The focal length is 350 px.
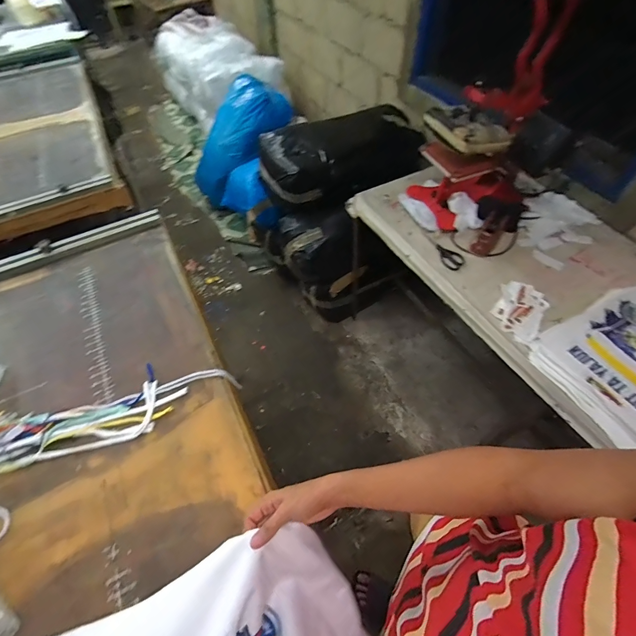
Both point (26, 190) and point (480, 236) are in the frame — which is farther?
point (26, 190)

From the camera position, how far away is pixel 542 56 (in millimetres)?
1072

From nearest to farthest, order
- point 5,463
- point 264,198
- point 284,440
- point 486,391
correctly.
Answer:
point 5,463 → point 486,391 → point 284,440 → point 264,198

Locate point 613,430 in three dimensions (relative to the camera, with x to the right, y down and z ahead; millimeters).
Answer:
(617, 234, 725)

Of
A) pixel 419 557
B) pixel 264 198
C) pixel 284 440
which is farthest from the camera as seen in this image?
pixel 264 198

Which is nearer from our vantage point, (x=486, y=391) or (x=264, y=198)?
(x=486, y=391)

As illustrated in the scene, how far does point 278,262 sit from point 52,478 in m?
1.46

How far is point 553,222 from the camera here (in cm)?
109.6

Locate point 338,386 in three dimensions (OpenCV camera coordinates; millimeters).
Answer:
(97, 326, 1641)

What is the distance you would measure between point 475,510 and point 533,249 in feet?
2.90

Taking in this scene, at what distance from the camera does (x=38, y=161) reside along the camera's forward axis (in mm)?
1529

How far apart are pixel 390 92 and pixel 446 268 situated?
1.62 m

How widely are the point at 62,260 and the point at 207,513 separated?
0.90 metres

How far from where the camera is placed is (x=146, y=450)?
0.73 m

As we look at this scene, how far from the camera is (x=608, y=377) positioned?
767mm

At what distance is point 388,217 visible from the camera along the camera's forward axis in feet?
3.99

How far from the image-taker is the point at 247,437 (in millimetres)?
738

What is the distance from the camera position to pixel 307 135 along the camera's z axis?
1894 millimetres

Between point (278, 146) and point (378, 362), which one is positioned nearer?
point (278, 146)

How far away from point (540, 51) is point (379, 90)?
1320mm

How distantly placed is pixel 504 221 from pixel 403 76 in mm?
1374

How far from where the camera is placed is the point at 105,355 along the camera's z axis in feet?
2.88

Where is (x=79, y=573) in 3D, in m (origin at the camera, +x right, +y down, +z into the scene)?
(-0.422, 0.452, 0.615)
